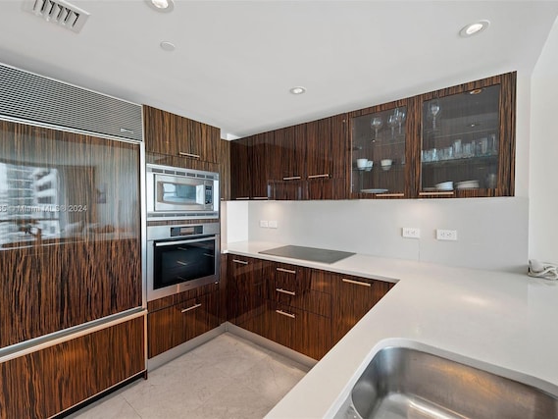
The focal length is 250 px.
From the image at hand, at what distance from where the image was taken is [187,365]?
221 cm

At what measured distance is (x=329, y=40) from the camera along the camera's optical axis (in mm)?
1278

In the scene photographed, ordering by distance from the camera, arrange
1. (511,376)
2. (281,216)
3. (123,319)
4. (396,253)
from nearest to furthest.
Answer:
(511,376)
(123,319)
(396,253)
(281,216)

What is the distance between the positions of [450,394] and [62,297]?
210cm

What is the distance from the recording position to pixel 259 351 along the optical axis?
244cm

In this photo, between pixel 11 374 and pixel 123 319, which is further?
pixel 123 319

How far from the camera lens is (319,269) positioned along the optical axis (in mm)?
2068

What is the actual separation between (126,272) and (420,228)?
242 centimetres

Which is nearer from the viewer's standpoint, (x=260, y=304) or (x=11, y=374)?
(x=11, y=374)

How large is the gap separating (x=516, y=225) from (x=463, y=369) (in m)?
1.48

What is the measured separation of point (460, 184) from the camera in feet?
5.72

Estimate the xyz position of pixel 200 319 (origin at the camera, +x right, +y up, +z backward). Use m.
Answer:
(-0.77, -1.08, -2.45)

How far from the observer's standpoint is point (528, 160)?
1644 mm

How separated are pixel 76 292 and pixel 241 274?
1.37m

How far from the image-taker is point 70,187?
1600 millimetres

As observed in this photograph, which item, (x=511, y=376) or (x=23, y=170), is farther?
(x=23, y=170)

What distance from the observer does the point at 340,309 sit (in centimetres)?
196

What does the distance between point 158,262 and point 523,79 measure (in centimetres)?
290

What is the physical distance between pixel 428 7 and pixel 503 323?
4.47ft

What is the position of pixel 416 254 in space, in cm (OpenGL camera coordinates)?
(119, -39, -218)

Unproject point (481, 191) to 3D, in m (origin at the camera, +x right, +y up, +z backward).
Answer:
(1.33, 0.12, -1.66)

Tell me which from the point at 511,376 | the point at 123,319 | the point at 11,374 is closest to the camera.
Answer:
the point at 511,376

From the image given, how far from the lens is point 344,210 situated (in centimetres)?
260
